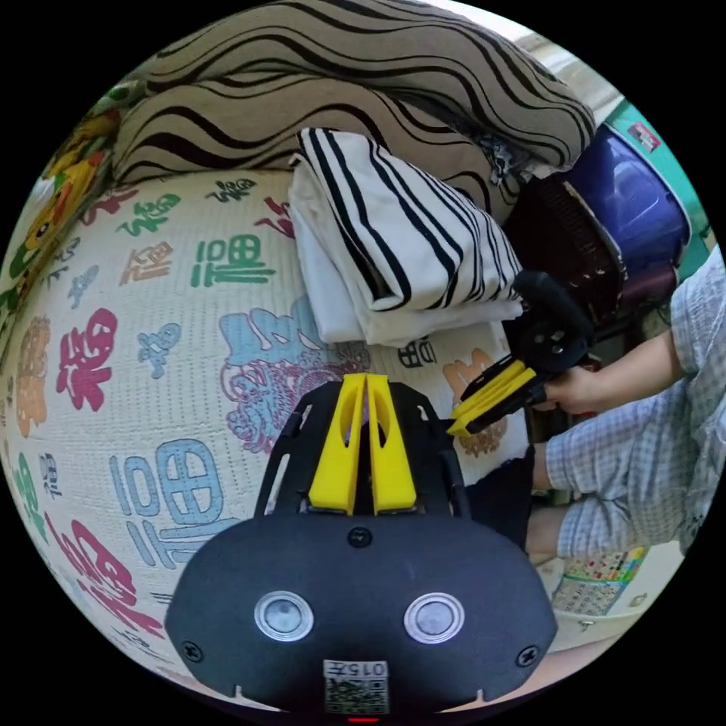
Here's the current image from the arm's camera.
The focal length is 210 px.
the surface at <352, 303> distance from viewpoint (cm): 19
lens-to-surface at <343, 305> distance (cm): 19
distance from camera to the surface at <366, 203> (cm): 14
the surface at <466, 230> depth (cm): 17
